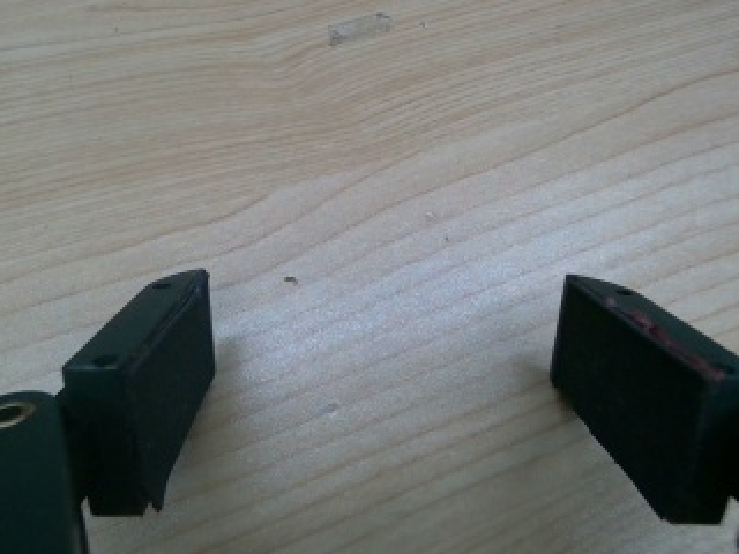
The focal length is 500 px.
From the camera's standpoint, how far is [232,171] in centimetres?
13.4

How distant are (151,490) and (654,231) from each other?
0.13m

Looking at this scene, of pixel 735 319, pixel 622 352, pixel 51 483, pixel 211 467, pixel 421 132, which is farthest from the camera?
pixel 421 132

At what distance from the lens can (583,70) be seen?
6.27 inches

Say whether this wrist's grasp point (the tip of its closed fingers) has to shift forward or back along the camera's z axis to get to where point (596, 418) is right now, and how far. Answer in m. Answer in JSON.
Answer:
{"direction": "back", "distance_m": 0.030}

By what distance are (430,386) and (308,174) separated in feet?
0.21

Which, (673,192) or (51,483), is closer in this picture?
(51,483)

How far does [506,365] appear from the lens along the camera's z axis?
0.375 feet

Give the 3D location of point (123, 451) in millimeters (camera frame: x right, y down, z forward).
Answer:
(-32, 23, 63)

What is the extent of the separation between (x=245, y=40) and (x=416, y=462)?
135 millimetres

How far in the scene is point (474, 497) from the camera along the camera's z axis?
3.99 inches

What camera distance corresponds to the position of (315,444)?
104mm

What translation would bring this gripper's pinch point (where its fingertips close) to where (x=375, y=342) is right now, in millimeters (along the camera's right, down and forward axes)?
(-1, 7, 1)

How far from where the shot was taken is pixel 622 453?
7.8cm

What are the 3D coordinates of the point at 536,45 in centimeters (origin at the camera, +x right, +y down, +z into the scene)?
(5.3, -7.4, 16.4)

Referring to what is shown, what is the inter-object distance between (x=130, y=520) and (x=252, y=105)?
0.365 feet

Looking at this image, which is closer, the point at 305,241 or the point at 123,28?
the point at 305,241

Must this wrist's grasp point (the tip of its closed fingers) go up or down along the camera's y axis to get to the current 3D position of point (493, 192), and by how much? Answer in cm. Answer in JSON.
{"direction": "up", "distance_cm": 3.0}

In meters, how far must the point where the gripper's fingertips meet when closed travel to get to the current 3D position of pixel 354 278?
0.01

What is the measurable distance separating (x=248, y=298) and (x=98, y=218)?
1.83 inches

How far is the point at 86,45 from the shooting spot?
6.02 inches

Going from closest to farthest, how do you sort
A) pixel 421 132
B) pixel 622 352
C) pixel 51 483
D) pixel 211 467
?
pixel 51 483 → pixel 622 352 → pixel 211 467 → pixel 421 132

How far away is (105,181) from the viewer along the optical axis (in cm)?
13.0

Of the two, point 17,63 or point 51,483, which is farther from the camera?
point 17,63

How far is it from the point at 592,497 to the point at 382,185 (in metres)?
0.09

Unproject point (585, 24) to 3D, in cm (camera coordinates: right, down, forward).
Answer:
(7.1, -8.3, 17.0)

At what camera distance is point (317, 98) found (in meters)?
0.15
